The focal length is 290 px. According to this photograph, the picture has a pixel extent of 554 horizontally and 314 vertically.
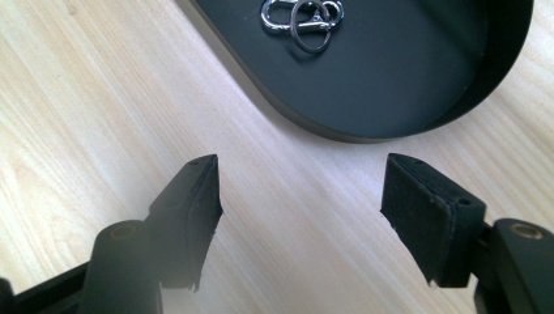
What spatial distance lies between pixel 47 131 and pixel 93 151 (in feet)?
0.099

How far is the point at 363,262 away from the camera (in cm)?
16.2

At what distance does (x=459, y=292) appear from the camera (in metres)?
0.161

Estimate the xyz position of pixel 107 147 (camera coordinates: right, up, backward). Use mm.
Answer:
(-99, 6, -166)

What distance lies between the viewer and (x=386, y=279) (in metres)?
0.162

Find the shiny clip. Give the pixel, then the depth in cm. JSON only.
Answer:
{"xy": [301, 17], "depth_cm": 17.3}

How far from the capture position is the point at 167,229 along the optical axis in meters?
0.067

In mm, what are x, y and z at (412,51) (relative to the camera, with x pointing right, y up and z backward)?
(82, 63, -171)

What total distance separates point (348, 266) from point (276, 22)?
149mm

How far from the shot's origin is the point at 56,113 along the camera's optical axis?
16.8 centimetres

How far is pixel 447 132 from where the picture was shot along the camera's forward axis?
6.62 inches

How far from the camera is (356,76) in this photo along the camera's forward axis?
6.68 inches

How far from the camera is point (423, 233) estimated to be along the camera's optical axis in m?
0.077

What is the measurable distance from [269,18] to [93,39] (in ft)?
0.355
